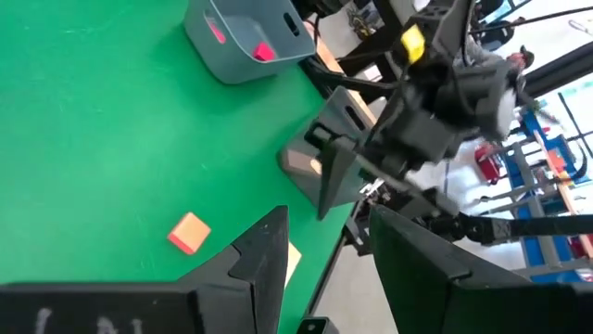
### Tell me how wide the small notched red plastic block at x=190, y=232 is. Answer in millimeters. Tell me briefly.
Roughly 31mm.

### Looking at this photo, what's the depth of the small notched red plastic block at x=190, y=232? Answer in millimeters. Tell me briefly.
Somewhere near 307mm.

